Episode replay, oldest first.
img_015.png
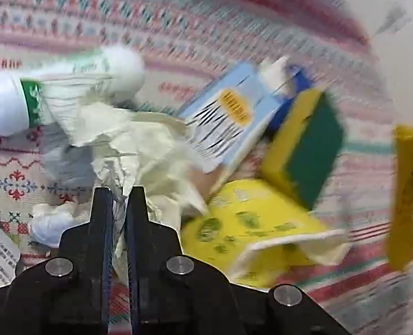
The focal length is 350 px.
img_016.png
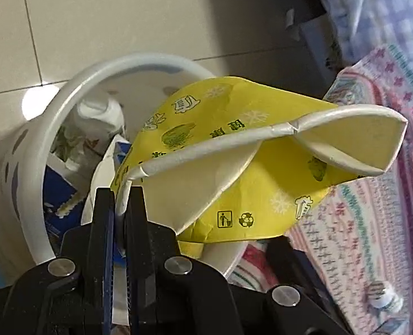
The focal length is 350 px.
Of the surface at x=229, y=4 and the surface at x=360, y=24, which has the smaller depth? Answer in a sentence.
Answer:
Out of the surface at x=229, y=4 and the surface at x=360, y=24, closest to the camera is the surface at x=360, y=24.
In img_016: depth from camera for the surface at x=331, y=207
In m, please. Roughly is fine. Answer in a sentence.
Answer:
In camera coordinates, the surface at x=331, y=207 has a depth of 0.32 m.
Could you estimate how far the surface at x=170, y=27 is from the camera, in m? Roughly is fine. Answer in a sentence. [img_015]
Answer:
Looking through the camera, the surface at x=170, y=27 is about 0.25 m away.
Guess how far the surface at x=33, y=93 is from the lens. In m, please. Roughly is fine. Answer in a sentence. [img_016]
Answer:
Along the camera's viewing axis, the surface at x=33, y=93 is 0.40 m out.
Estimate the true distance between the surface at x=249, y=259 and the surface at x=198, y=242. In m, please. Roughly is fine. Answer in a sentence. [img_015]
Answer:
The surface at x=198, y=242 lies at a distance from the surface at x=249, y=259 of about 0.03 m.
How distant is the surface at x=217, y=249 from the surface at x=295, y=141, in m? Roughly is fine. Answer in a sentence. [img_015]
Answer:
From the surface at x=295, y=141 to the surface at x=217, y=249 it is 0.10 m.
